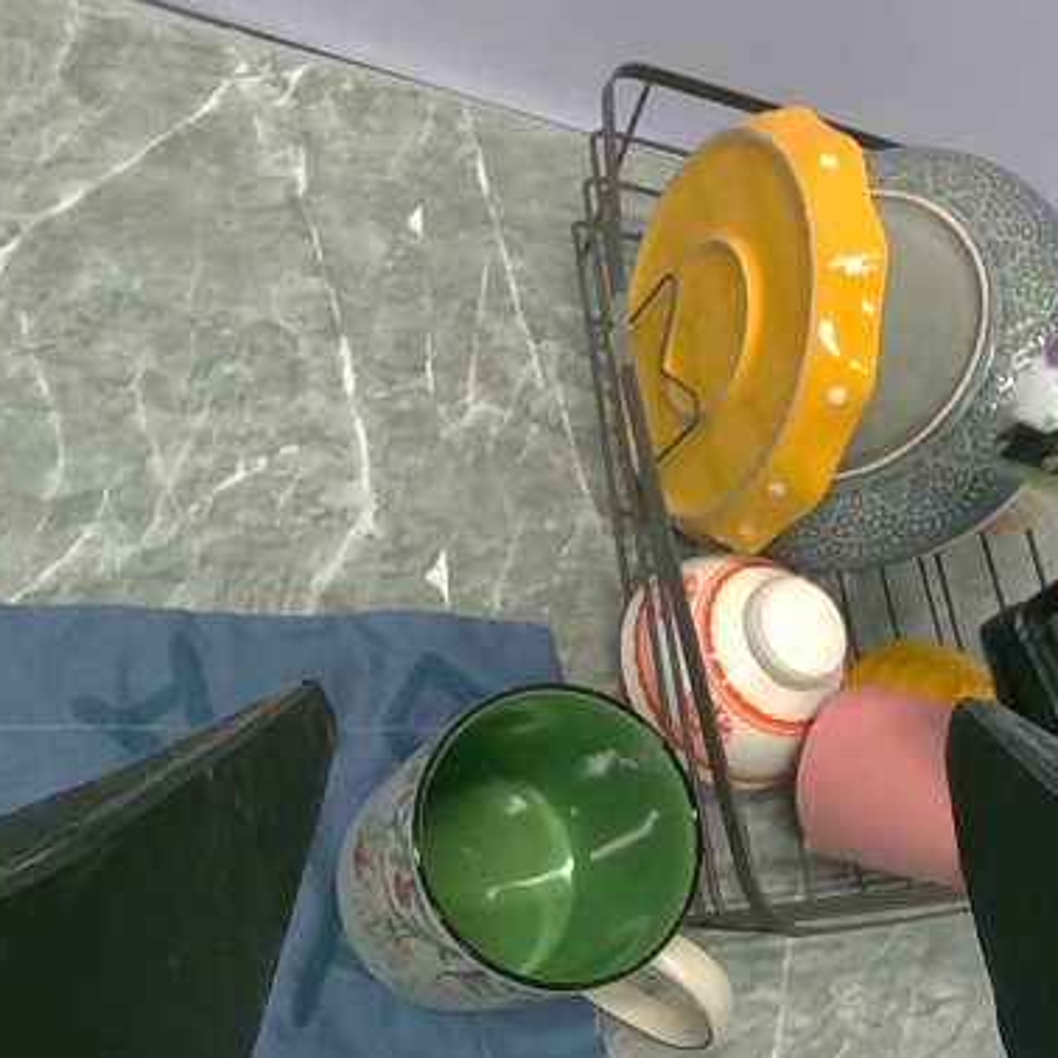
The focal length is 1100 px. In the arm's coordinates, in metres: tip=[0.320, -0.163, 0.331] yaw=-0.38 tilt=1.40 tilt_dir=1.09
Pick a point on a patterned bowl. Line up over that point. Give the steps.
Patterned bowl: at (983, 264)
Where the gripper would land: (227, 988)
Gap right in the picture ≈ 0.227 m
Gap up in the picture ≈ 0.297 m
Picture right, in the arm's axes = (cos(yaw), sin(yaw)) = (cos(-0.38), sin(-0.38)) = (0.929, -0.371)
Picture up, in the arm's axes = (-sin(yaw), cos(yaw)) = (0.371, 0.929)
Move = gap right × picture right + gap up × picture up = 0.227 × (0.929, -0.371) + 0.297 × (0.371, 0.929) = (0.321, 0.192) m
New position = tip + move = (0.320, -0.163) + (0.321, 0.192) = (0.641, 0.029) m
Distance to move = √(0.321² + 0.192²) = 0.374 m
Lined up before moving (within 0.02 m)? 0.374 ≥ 0.02, so no
